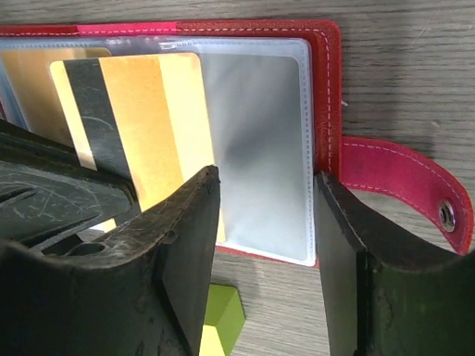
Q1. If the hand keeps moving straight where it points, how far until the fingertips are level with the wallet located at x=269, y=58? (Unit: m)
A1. 0.02 m.

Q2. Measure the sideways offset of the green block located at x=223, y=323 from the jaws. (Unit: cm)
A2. 2 cm to the left.

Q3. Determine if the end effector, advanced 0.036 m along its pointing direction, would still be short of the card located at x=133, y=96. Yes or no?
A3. No.

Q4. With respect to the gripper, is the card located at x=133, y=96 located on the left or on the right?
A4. Left.

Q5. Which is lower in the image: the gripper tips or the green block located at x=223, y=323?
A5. The green block located at x=223, y=323.

